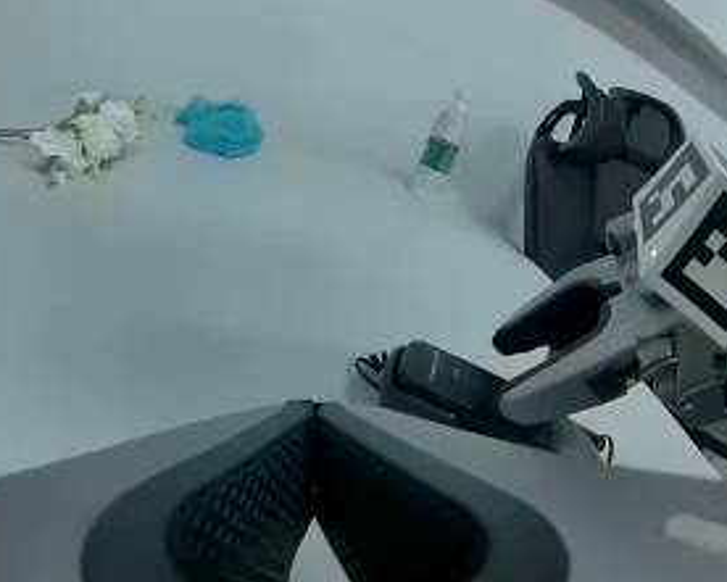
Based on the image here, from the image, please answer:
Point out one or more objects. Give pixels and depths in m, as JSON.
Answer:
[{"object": "handset", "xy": [451, 377], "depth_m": 0.283}]

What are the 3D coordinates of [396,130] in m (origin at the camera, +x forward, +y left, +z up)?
(1.043, -0.099, 0.441)

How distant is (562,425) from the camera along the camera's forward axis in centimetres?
28.7

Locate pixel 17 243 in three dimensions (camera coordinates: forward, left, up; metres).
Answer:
(0.284, 0.316, 0.032)

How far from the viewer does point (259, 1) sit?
76.8 cm

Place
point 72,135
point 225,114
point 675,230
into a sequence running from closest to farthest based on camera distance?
point 675,230
point 72,135
point 225,114

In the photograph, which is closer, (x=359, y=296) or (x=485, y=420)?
(x=485, y=420)

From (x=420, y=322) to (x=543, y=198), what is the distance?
15.32 inches

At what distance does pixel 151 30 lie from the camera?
2.408 ft

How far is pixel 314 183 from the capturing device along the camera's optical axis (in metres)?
0.660

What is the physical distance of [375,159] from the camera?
0.917 meters

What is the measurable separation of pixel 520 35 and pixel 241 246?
3.511 feet

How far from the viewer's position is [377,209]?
0.652 m

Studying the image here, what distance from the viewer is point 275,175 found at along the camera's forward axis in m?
0.632

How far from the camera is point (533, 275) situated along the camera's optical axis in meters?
0.642

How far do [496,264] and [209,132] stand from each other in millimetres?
531

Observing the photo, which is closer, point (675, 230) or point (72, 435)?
point (675, 230)

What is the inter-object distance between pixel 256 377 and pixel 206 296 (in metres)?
0.098
